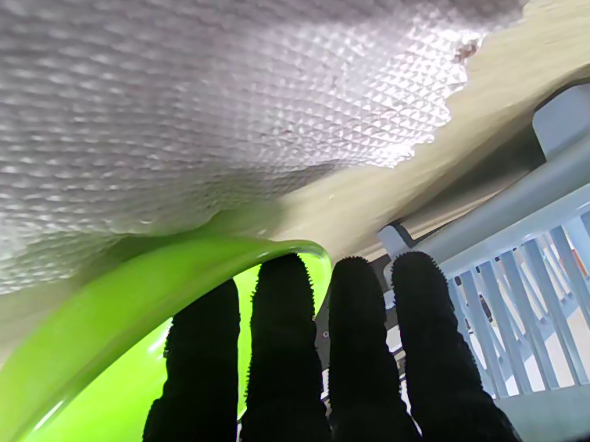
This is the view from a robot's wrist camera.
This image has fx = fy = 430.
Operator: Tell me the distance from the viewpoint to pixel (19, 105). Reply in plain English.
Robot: I'd say 7.7 cm.
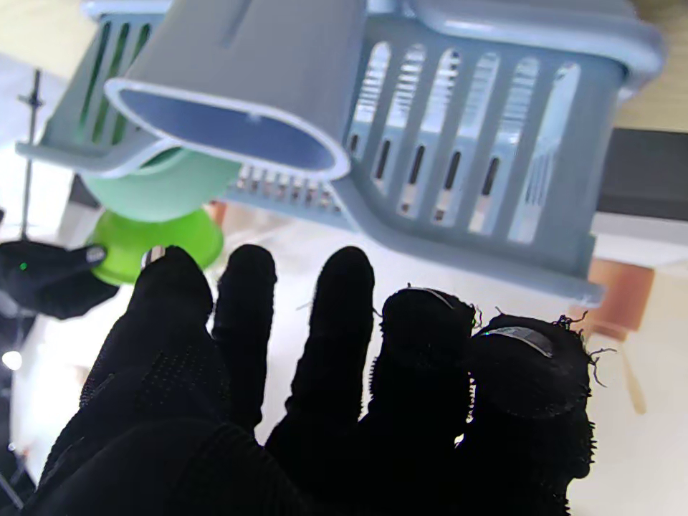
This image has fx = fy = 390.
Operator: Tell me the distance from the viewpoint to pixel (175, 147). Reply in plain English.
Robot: I'd say 27.7 cm.
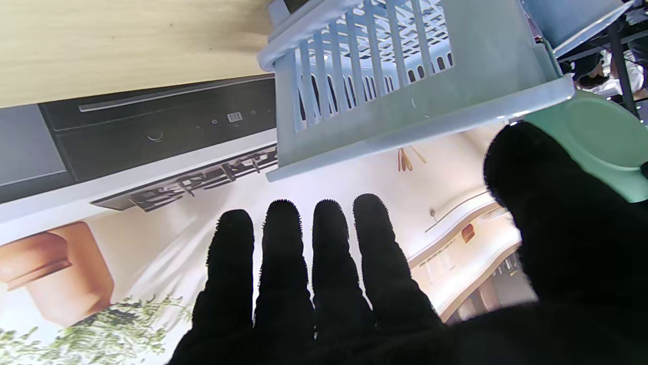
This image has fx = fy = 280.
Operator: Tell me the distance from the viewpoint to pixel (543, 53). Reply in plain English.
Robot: I'd say 16.9 cm.
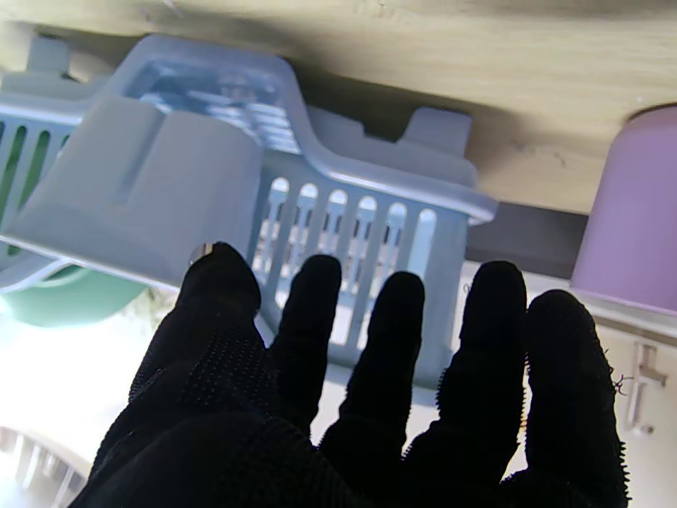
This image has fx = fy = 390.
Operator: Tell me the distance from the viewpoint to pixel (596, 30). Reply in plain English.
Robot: I'd say 15.5 cm.
